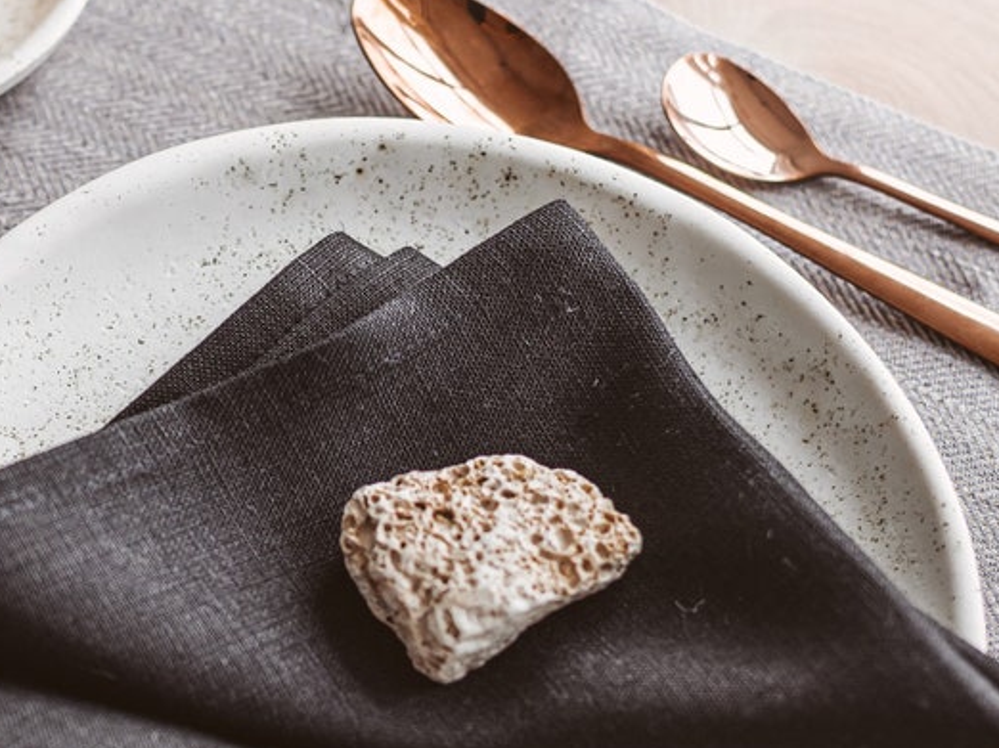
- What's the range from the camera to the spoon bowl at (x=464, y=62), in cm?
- 69.1 cm
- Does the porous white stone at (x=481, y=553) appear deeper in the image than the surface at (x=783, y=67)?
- no
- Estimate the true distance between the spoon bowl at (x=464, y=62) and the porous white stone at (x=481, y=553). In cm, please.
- 19.1 cm
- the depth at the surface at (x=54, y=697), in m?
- 0.532 m
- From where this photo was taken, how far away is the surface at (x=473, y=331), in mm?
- 586 mm
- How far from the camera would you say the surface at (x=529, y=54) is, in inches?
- 27.1 in
